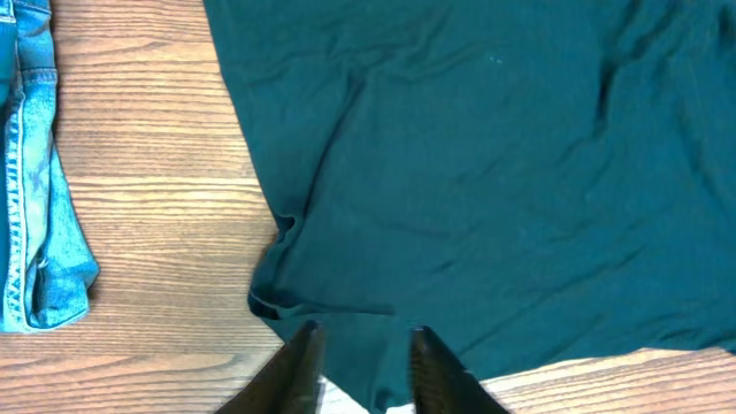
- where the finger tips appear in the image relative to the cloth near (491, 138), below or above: below
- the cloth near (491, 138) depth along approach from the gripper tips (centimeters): 28
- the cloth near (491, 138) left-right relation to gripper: right
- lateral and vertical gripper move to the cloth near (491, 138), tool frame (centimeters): 12 to the right, 3 down
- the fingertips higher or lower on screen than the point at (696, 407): higher
